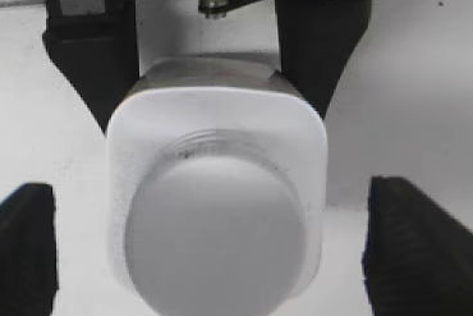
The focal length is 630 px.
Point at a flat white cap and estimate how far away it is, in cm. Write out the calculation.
Pixel: (212, 243)
Endpoints: (125, 239), (306, 239)
Span in pixels = 306 - 125 = 181 px
Actual span ≈ 3.7 cm
Depth = focal length · actual span / span in pixels = 630 · 3.7 / 181 = 12.9 cm
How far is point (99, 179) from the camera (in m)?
0.25
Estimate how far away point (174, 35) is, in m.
0.24
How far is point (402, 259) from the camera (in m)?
0.10
